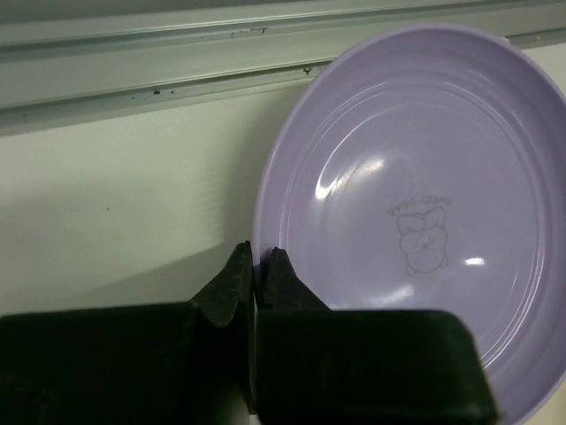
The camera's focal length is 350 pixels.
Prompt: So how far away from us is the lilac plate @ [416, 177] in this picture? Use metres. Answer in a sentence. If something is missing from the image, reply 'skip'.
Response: The lilac plate @ [416, 177] sits about 0.170 m away.

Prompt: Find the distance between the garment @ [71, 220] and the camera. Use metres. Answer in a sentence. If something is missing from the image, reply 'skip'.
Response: skip

